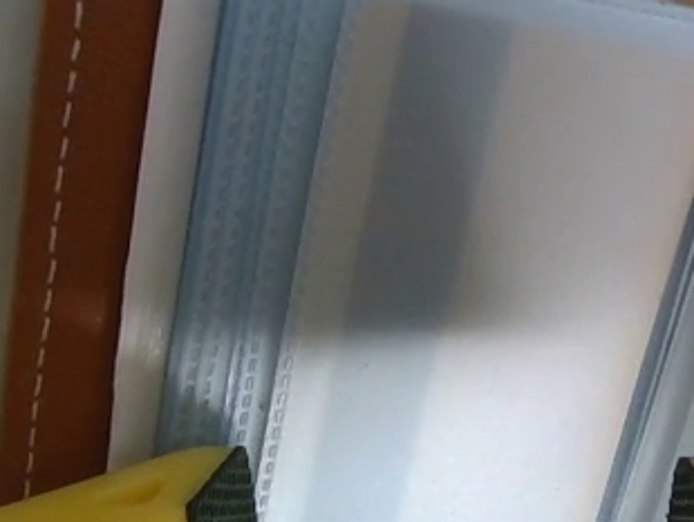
Along the viewing direction, how far away is the spot at pixel <395, 162>, in centimeters? Tell me briefly.
Around 9 centimeters.
Need depth of the spot at pixel <242, 200> from the camera. Answer in centimeters. Tell me briefly.
About 9 centimeters.
How far is the spot at pixel <413, 90> to the spot at pixel <560, 92>, in centimeters? Tell me briefly.
My estimate is 2 centimeters.
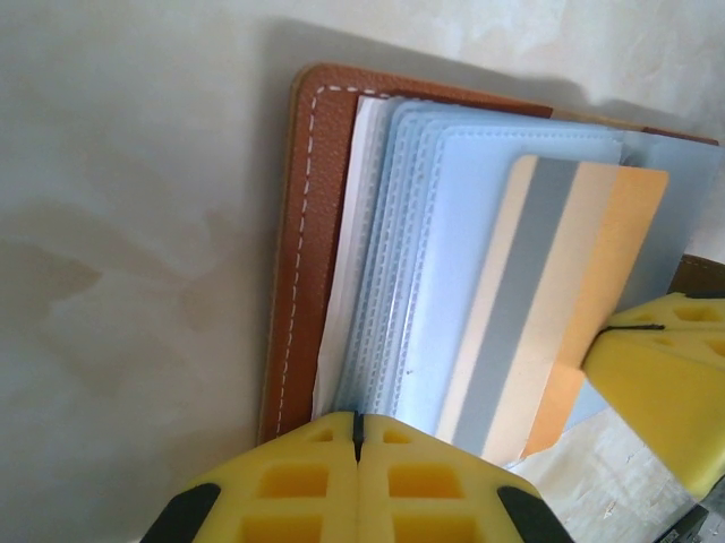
Along the viewing direction, how far away is the spot at pixel <708, 306>, in centimeters? Tell me briefly.
Around 13 centimeters.
Need depth of the spot at pixel <696, 476> from the camera. Answer in centimeters. Tell me briefly.
About 10 centimeters.
How far is the spot at pixel <542, 316> to the spot at pixel <144, 272>, in centimeters? Tell me briefly.
My estimate is 9 centimeters.
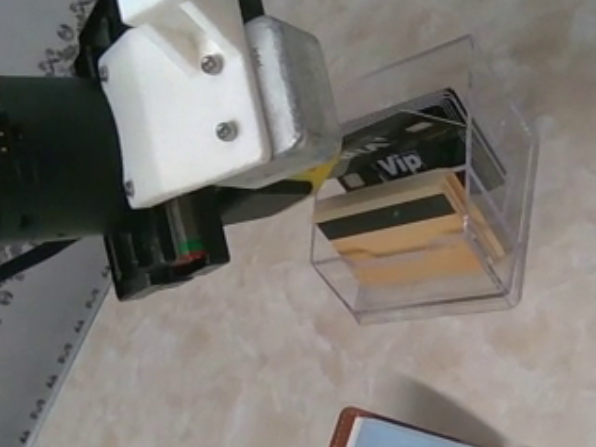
Along the viewing direction, how far away is the spot at pixel <364, 12>, in centimeters? Tell me briefly.
Around 56 centimeters.
Need depth of the spot at pixel <540, 272> from the camera. Answer in centimeters. Tell me briefly.
About 34 centimeters.
How far is the spot at pixel <55, 134> to the spot at pixel <570, 63>, in centimeters? Tell me briefly.
My estimate is 26 centimeters.
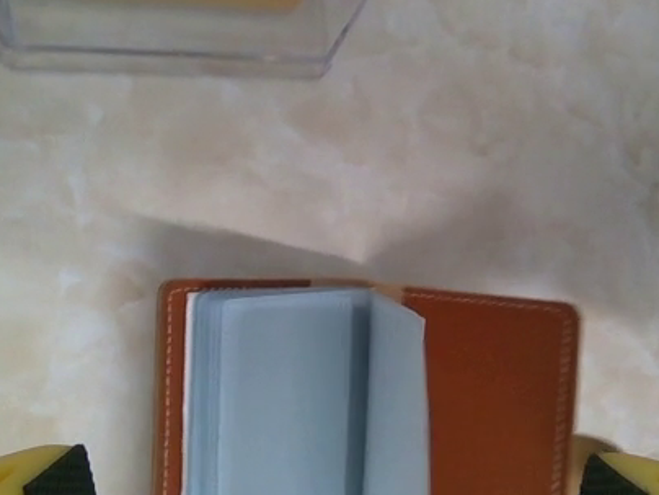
Along the viewing direction, how far away is the spot at pixel <66, 342>, in centimeters? Tell me briefly.
Around 20 centimeters.
Need depth of the spot at pixel <8, 281> from the camera. Answer in centimeters. Tell me briefly.
About 19 centimeters.
How far is the spot at pixel <8, 281> to the spot at pixel <252, 384>, in centimeters? Tell me briefly.
My estimate is 8 centimeters.
